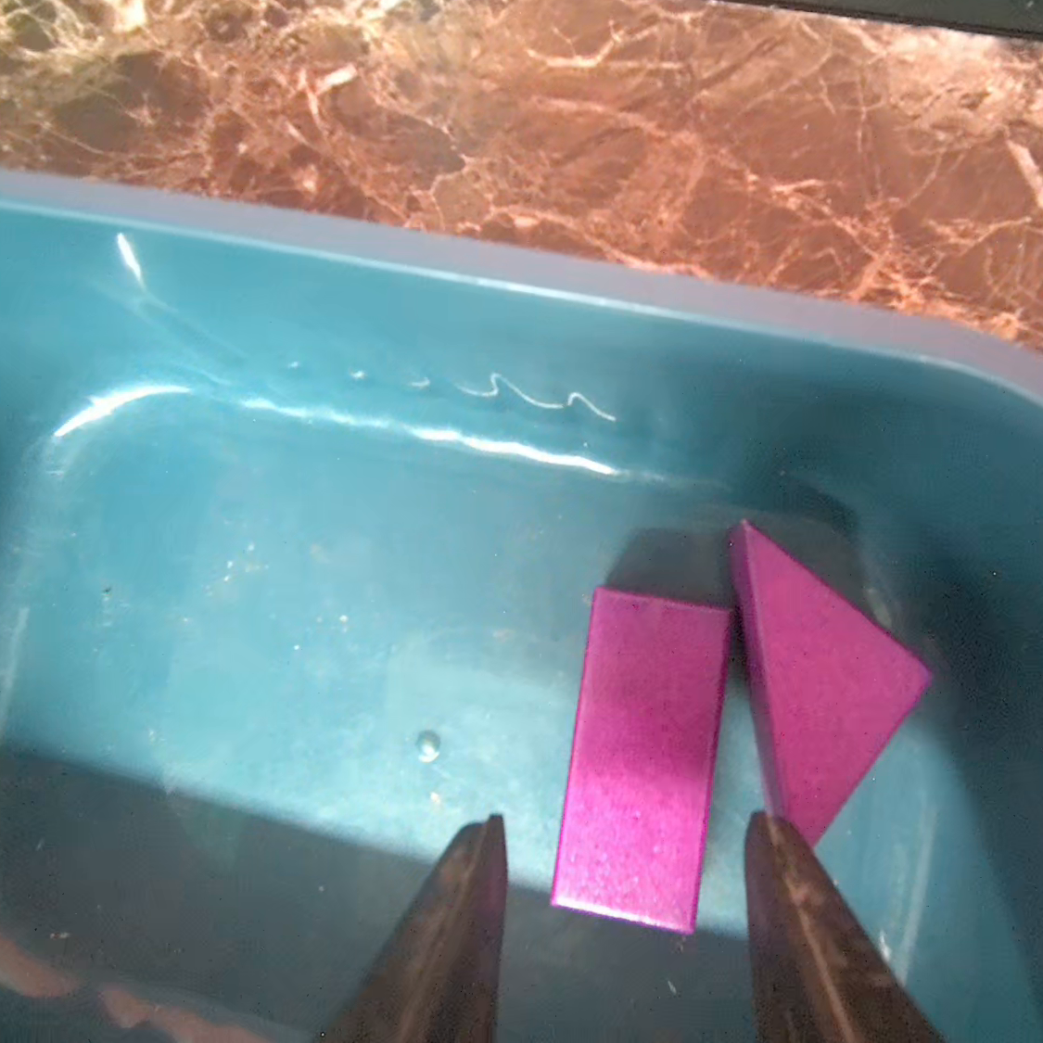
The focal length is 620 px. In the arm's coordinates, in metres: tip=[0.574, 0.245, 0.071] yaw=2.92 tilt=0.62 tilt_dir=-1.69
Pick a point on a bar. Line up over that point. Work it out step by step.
Bar: at (639, 758)
Spot straight below the gripper: (627, 815)
Gap right in the picture ≈ 0.002 m
Gap up in the picture ≈ 0.010 m
Picture right, in the arm's axes = (cos(yaw), sin(yaw)) = (cos(2.92), sin(2.92)) = (-0.976, 0.220)
Picture up, in the arm's axes = (-sin(yaw), cos(yaw)) = (-0.220, -0.976)
Move = gap right × picture right + gap up × picture up = 0.002 × (-0.976, 0.220) + 0.010 × (-0.220, -0.976) = (-0.004, -0.009) m
Target = tip + move = (0.574, 0.245) + (-0.004, -0.009) = (0.570, 0.236) m
Distance to move = √((-0.004)² + (-0.009)²) = 0.010 m
Already lined up (within 0.02 m)? 0.010 < 0.02, so yes
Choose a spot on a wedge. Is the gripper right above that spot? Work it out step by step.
Wedge: at (821, 682)
Spot straight below the gripper: (627, 815)
Gap right in the picture ≈ 0.034 m
Gap up in the picture ≈ 0.024 m
Picture right, in the arm's axes = (cos(yaw), sin(yaw)) = (cos(2.92), sin(2.92)) = (-0.976, 0.220)
Picture up, in the arm's axes = (-sin(yaw), cos(yaw)) = (-0.220, -0.976)
Move = gap right × picture right + gap up × picture up = 0.034 × (-0.976, 0.220) + 0.024 × (-0.220, -0.976) = (-0.038, -0.016) m
Target = tip + move = (0.574, 0.245) + (-0.038, -0.016) = (0.536, 0.229) m
Distance to move = √((-0.038)² + (-0.016)²) = 0.041 m
Lined up (within 0.02 m)? 0.041 ≥ 0.02, so no
